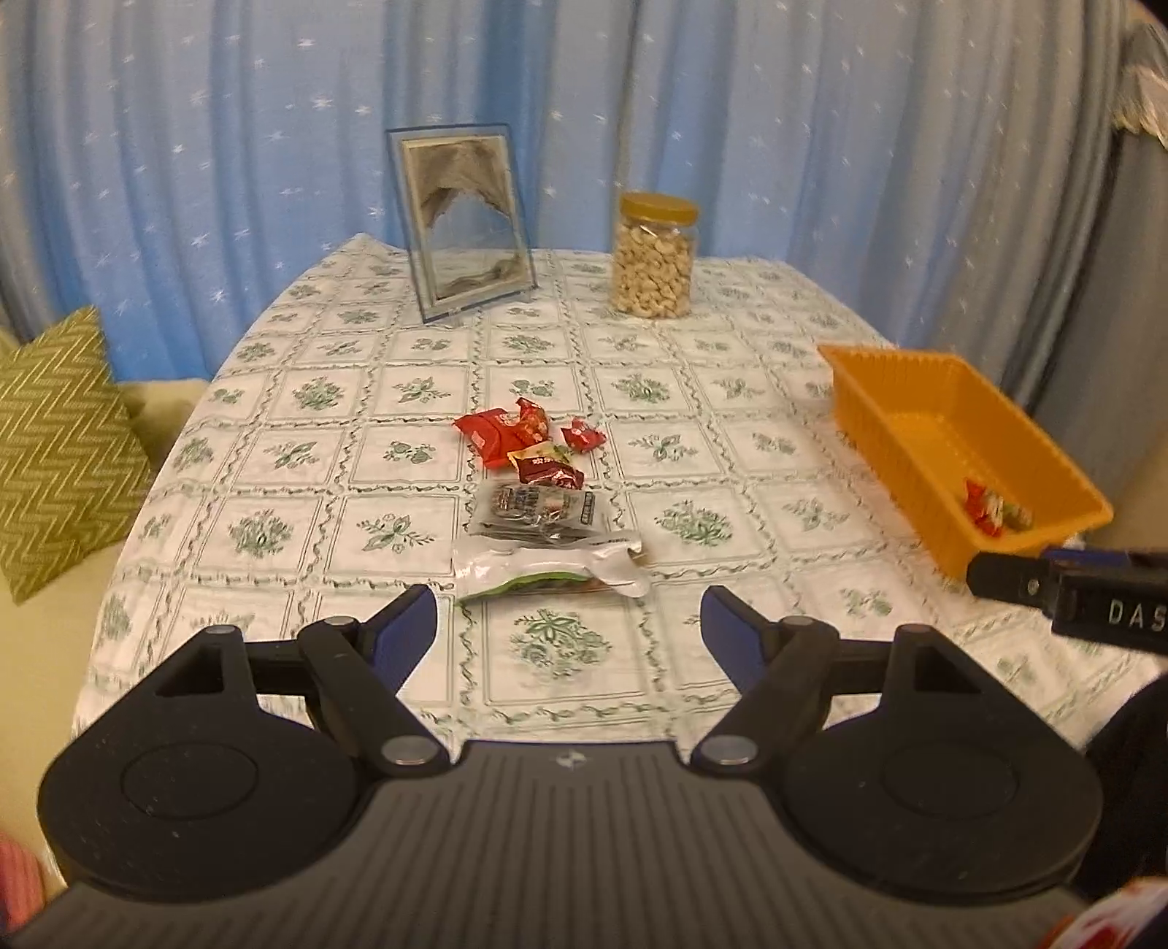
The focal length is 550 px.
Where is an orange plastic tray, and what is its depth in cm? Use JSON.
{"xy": [926, 420], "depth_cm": 50.3}
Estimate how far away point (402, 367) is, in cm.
50.7
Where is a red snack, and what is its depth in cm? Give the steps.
Position in the image: (533, 469)
Edge pixels: (517, 468), (583, 477)
Span in the image = √((583 − 517)² + (477 − 468)²) = 67 px
True span ≈ 4.7 cm
Distance from the camera = focal length × true span / span in the image = 550 × 4.7 / 67 = 38.6 cm
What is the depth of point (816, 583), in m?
0.329
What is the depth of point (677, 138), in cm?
81.8
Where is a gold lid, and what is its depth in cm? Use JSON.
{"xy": [647, 206], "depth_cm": 56.6}
